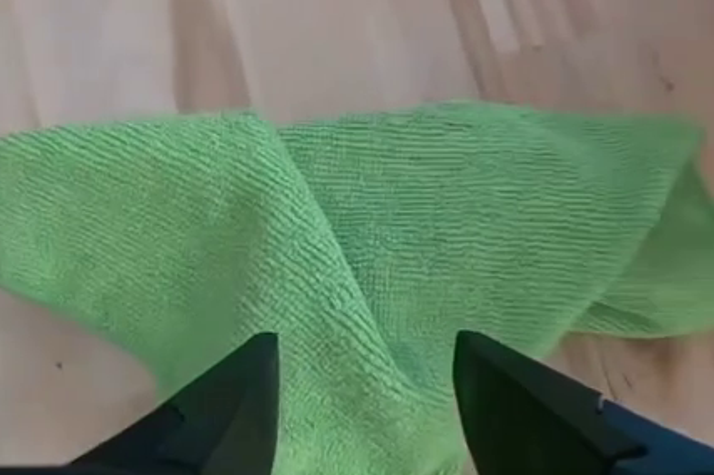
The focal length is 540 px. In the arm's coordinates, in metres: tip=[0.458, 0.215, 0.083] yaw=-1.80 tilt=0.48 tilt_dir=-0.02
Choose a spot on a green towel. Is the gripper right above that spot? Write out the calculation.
Green towel: pixel (363, 233)
Going straight down, the gripper lands at: (377, 347)
Gap right in the image ~ -0.004 m
Gap up in the image ~ 0.032 m
Image right, in the arm's axes = (cos(yaw), sin(yaw)) = (cos(-1.80), sin(-1.80)) = (-0.227, -0.974)
Image up, in the arm's axes = (-sin(yaw), cos(yaw)) = (0.974, -0.227)
Move = gap right * image right + gap up * image up = -0.004 * (-0.227, -0.974) + 0.032 * (0.974, -0.227) = (0.032, -0.003) m
New position = tip + move = (0.458, 0.215) + (0.032, -0.003) = (0.490, 0.212) m
Distance to move = sqrt(0.032**2 + (-0.003)**2) = 0.032 m
Lined up (within 0.02 m)? 0.032 >= 0.02, so no
